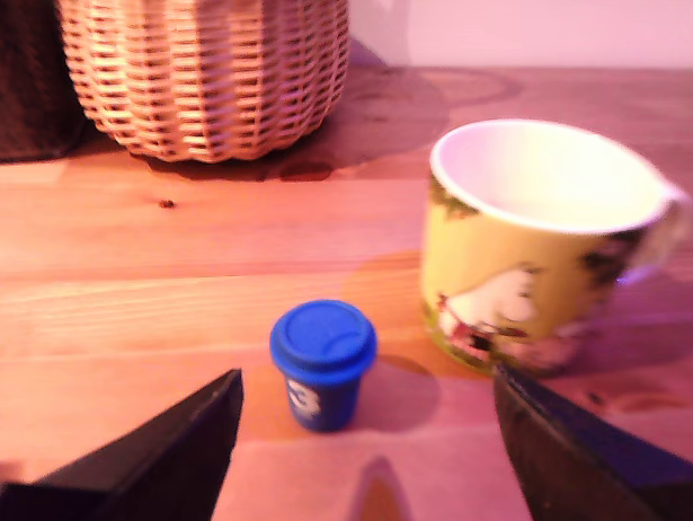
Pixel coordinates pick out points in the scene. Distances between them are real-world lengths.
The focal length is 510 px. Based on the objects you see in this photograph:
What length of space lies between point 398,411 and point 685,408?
112mm

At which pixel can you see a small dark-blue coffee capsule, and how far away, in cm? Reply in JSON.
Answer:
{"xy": [321, 363], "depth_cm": 15.5}

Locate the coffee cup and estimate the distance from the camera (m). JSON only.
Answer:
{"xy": [532, 249], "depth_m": 0.164}

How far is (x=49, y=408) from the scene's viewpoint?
189mm

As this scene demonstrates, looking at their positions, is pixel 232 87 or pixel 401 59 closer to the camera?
pixel 232 87

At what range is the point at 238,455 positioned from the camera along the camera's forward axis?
17.7 centimetres

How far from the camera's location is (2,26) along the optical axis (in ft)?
0.95

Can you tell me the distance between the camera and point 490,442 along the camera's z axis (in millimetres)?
185

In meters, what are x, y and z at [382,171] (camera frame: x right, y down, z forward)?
(0.024, -0.059, 0.343)

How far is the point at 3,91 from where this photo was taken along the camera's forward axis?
0.31 metres

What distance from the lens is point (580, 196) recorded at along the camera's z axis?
0.694ft

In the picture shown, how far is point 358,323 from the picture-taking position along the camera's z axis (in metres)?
0.17

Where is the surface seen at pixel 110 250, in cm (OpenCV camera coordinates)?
(-12.2, -0.5, 26.5)

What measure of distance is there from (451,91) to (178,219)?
0.29 metres

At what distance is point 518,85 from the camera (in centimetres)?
48.6

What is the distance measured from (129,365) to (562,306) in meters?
0.17

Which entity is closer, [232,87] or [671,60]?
[232,87]

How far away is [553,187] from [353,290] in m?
0.10

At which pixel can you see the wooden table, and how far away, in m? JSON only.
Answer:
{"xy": [150, 288], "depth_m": 0.243}

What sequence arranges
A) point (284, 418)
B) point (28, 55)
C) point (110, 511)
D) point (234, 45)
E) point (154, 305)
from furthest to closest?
point (28, 55) > point (234, 45) > point (154, 305) > point (284, 418) > point (110, 511)
